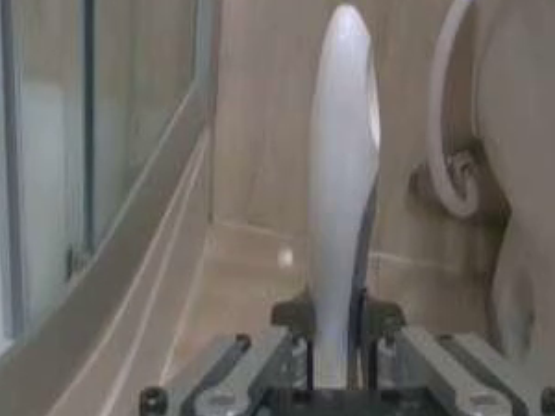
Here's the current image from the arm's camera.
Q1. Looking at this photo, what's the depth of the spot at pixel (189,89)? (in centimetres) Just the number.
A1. 82.8

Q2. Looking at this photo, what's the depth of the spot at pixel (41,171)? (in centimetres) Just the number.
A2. 46.0

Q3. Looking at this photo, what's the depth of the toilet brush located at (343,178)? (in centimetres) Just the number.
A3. 17.1

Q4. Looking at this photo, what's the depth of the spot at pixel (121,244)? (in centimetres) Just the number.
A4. 61.5

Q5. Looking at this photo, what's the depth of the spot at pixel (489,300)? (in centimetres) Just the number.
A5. 87.4

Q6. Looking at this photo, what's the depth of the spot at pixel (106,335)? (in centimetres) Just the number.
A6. 59.2

